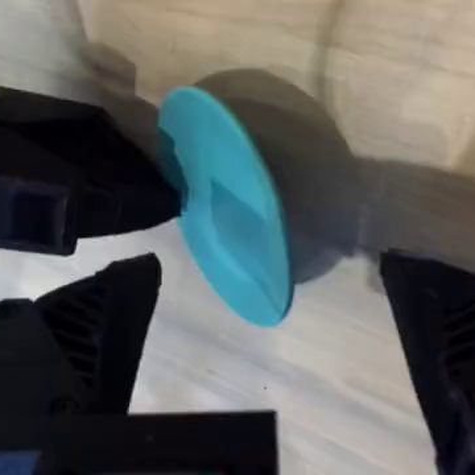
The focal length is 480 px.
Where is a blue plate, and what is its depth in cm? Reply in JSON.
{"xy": [213, 164], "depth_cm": 22.5}
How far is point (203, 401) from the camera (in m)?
0.361
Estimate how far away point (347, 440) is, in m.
0.302
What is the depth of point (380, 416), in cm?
27.8
